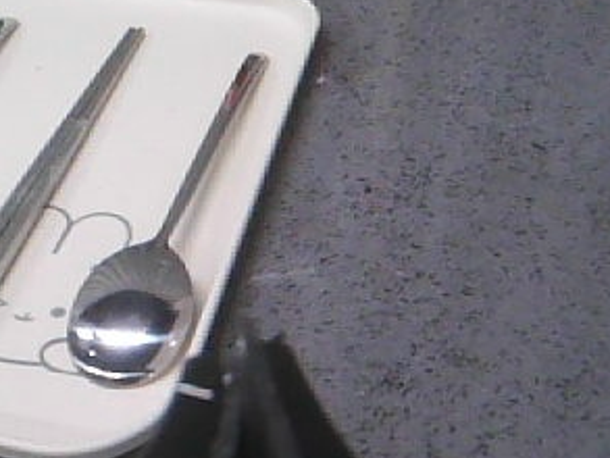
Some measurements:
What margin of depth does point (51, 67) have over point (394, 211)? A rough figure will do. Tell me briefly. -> Around 6 centimeters, I think.
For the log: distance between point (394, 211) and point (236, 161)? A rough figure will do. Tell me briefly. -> Approximately 6 centimeters.
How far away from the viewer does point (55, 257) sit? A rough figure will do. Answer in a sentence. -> It's roughly 34 centimeters from the lens.
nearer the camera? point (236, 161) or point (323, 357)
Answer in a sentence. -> The closer one is point (323, 357).
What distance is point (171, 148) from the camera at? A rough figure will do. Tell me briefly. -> Depth: 38 centimeters.
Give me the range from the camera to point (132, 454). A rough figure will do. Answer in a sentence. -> The camera is 28 centimeters from point (132, 454).
